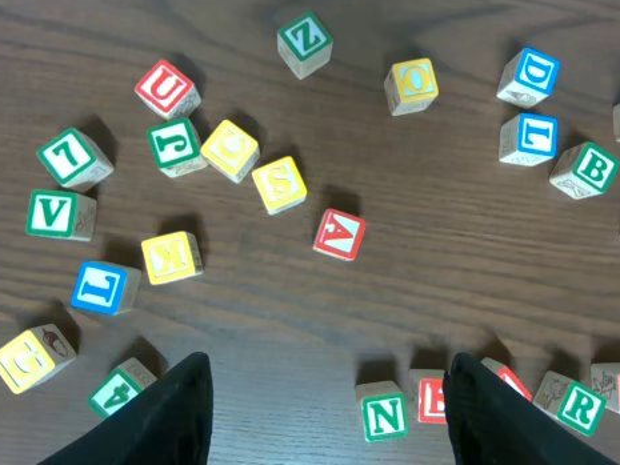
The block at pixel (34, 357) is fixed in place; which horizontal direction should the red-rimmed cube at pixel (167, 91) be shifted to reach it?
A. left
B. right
A
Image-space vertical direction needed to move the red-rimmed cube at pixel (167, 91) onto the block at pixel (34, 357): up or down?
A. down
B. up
A
